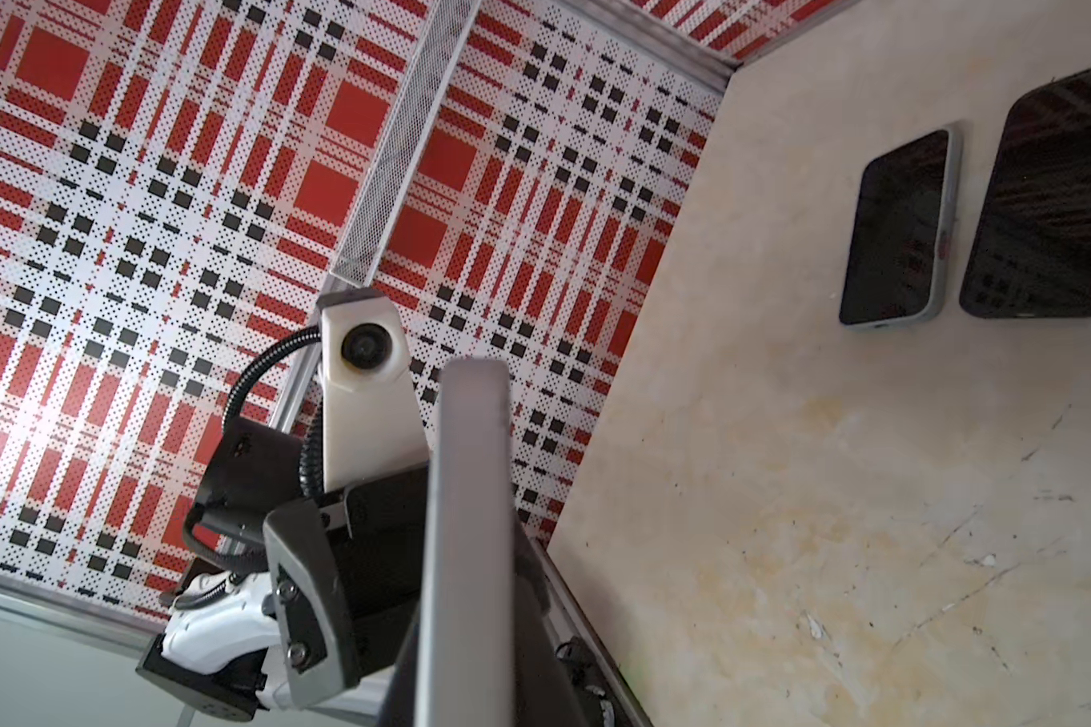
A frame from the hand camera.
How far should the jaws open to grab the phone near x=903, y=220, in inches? Around 2.8 inches, I'd say.
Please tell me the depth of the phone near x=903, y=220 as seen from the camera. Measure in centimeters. Around 41.6 centimeters.
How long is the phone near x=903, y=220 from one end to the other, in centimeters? About 14.9 centimeters.
